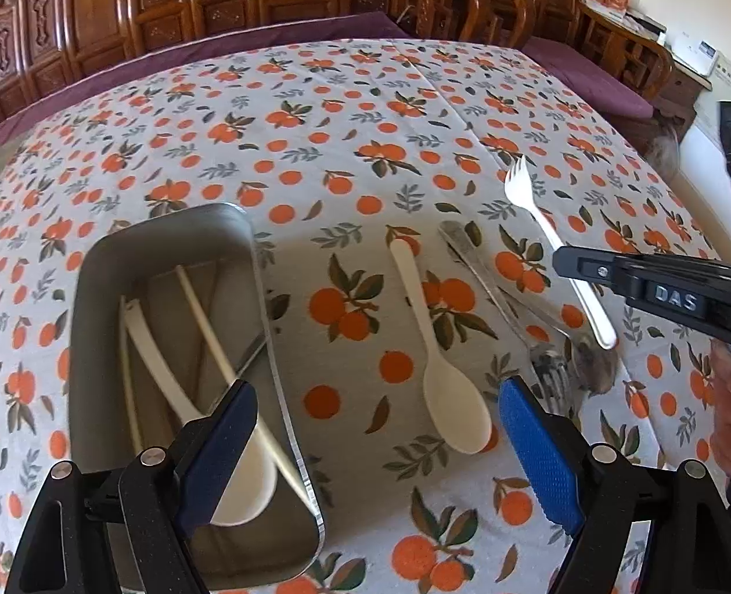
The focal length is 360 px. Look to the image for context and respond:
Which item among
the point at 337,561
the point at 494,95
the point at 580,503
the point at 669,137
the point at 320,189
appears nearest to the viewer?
the point at 580,503

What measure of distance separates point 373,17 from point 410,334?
1.144 metres

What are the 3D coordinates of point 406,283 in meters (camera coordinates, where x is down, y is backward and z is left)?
(-0.009, -0.241, -0.028)

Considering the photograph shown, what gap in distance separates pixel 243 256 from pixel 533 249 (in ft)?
0.750

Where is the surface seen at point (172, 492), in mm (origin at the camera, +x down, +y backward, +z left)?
(46, -65, 45)

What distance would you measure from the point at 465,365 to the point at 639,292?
119mm

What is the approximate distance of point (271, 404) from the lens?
0.199m

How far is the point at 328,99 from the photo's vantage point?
38.1 cm

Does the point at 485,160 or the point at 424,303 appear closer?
the point at 424,303

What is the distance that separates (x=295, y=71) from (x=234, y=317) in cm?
38.8

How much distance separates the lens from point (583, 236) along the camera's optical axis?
0.287 metres

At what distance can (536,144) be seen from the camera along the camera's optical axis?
1.186 ft

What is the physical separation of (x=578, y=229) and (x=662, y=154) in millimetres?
1594

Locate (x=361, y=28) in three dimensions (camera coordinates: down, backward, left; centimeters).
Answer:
(-79.0, -83.6, 2.0)

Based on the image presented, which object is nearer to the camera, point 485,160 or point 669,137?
point 485,160

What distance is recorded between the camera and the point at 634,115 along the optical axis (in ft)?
2.534

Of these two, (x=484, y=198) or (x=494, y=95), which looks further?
(x=494, y=95)

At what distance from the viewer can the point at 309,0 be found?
0.860 m

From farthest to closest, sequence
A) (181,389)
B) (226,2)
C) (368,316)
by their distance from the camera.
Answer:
(226,2) > (368,316) > (181,389)

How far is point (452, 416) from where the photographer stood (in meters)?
0.193

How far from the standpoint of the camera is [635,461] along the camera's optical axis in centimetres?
18.0

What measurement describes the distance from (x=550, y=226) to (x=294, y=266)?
0.218m

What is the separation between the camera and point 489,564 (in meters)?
0.152
